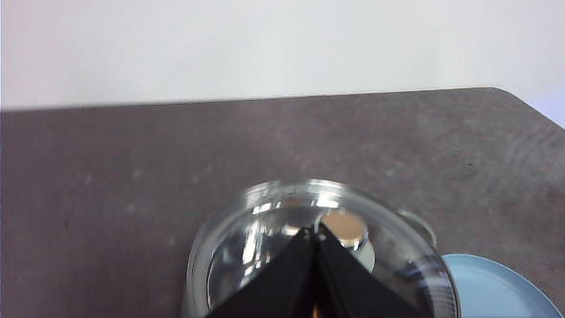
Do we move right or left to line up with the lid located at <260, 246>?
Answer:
left
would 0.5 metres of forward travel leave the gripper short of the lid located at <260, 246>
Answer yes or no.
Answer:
No
